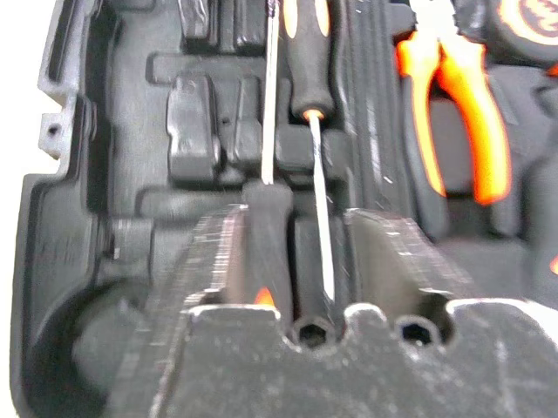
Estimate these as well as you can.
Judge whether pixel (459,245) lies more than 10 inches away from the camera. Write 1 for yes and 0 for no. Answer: 0
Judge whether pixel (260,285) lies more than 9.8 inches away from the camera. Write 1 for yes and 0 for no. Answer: 0
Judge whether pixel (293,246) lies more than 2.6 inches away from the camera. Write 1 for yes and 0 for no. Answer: 1
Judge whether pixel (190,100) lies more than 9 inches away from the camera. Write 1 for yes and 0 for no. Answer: 0
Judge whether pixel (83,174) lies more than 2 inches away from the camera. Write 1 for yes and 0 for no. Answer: 1
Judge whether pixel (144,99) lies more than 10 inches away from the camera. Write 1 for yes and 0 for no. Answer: 0
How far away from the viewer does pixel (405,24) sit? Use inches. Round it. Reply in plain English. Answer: Approximately 6 inches.
